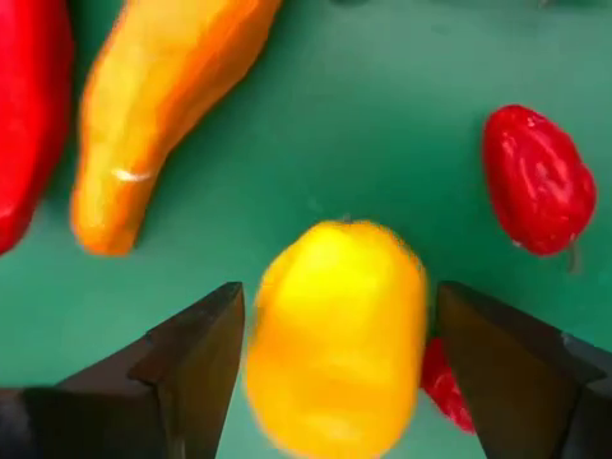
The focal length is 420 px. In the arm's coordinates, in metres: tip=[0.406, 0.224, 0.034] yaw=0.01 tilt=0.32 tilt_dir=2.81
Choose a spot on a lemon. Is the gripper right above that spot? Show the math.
Lemon: pixel (335, 338)
Where the gripper would land: (348, 301)
Error right in the picture ≈ 0.001 m
Error up in the picture ≈ -0.002 m
Picture right, in the arm's axes = (cos(yaw), sin(yaw)) = (cos(0.01), sin(0.01)) = (1.000, 0.010)
Picture up, in the arm's axes = (-sin(yaw), cos(yaw)) = (-0.010, 1.000)
Move = error right × picture right + error up × picture up = 0.001 × (1.000, 0.010) + (-0.002) × (-0.010, 1.000) = (0.001, -0.002) m
Target = tip + move = (0.406, 0.224) + (0.001, -0.002) = (0.407, 0.222) m
Distance to move = √(0.001² + (-0.002)²) = 0.002 m
Lined up (within 0.02 m)? 0.002 < 0.02, so yes
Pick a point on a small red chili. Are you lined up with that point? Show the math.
Small red chili: pixel (538, 179)
Where the gripper would land: (348, 301)
Error right in the picture ≈ 0.044 m
Error up in the picture ≈ 0.032 m
Picture right, in the arm's axes = (cos(yaw), sin(yaw)) = (cos(0.01), sin(0.01)) = (1.000, 0.010)
Picture up, in the arm's axes = (-sin(yaw), cos(yaw)) = (-0.010, 1.000)
Move = error right × picture right + error up × picture up = 0.044 × (1.000, 0.010) + 0.032 × (-0.010, 1.000) = (0.044, 0.032) m
Target = tip + move = (0.406, 0.224) + (0.044, 0.032) = (0.450, 0.256) m
Distance to move = √(0.044² + 0.032²) = 0.054 m
Lined up (within 0.02 m)? 0.054 ≥ 0.02, so no
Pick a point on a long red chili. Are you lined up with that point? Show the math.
Long red chili: pixel (10, 121)
Where the gripper would land: (348, 301)
Error right in the picture ≈ -0.108 m
Error up in the picture ≈ 0.045 m
Picture right, in the arm's axes = (cos(yaw), sin(yaw)) = (cos(0.01), sin(0.01)) = (1.000, 0.010)
Picture up, in the arm's axes = (-sin(yaw), cos(yaw)) = (-0.010, 1.000)
Move = error right × picture right + error up × picture up = -0.108 × (1.000, 0.010) + 0.045 × (-0.010, 1.000) = (-0.108, 0.044) m
Target = tip + move = (0.406, 0.224) + (-0.108, 0.044) = (0.298, 0.268) m
Distance to move = √((-0.108)² + 0.044²) = 0.117 m
Lined up (within 0.02 m)? 0.117 ≥ 0.02, so no
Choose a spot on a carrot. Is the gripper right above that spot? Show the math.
Carrot: pixel (162, 103)
Where the gripper would land: (348, 301)
Error right in the picture ≈ -0.054 m
Error up in the picture ≈ 0.050 m
Picture right, in the arm's axes = (cos(yaw), sin(yaw)) = (cos(0.01), sin(0.01)) = (1.000, 0.010)
Picture up, in the arm's axes = (-sin(yaw), cos(yaw)) = (-0.010, 1.000)
Move = error right × picture right + error up × picture up = -0.054 × (1.000, 0.010) + 0.050 × (-0.010, 1.000) = (-0.054, 0.049) m
Target = tip + move = (0.406, 0.224) + (-0.054, 0.049) = (0.352, 0.273) m
Distance to move = √((-0.054)² + 0.049²) = 0.073 m
Lined up (within 0.02 m)? 0.073 ≥ 0.02, so no
